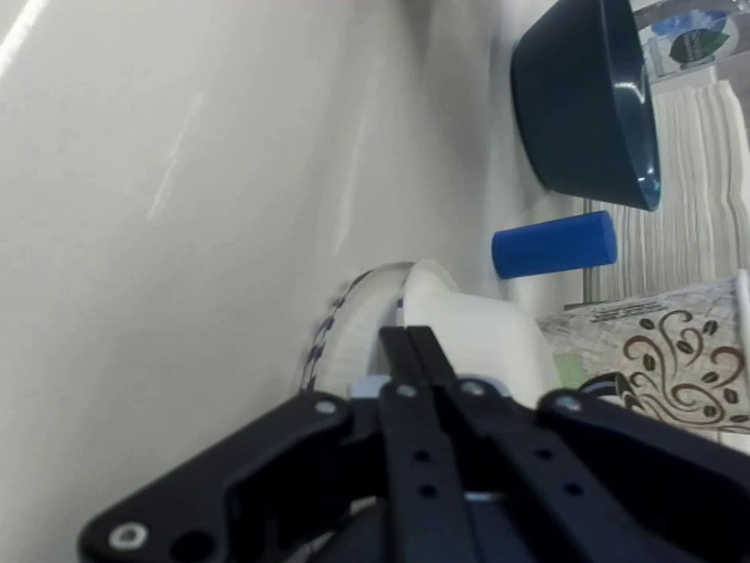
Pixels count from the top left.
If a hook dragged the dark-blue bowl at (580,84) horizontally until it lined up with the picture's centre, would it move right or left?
left
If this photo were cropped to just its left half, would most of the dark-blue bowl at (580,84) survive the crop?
no
